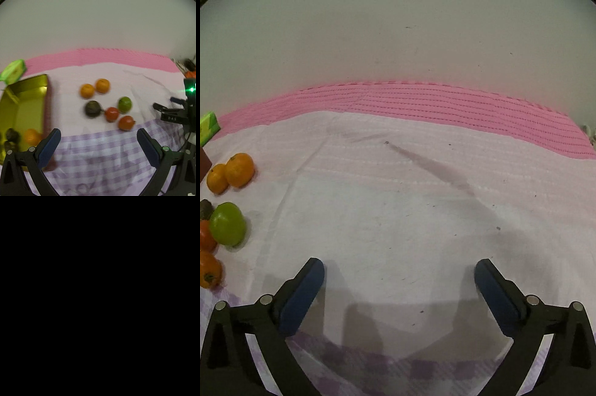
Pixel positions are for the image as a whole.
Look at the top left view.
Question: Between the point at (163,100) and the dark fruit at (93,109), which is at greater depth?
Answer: That would be the point at (163,100).

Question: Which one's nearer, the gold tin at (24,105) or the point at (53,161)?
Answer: It's the point at (53,161).

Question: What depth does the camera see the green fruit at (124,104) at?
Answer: Depth: 20.5 cm.

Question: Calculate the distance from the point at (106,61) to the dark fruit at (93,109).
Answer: About 23.6 cm apart.

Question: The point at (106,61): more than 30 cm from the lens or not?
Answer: yes

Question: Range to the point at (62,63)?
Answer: Its depth is about 33.8 cm.

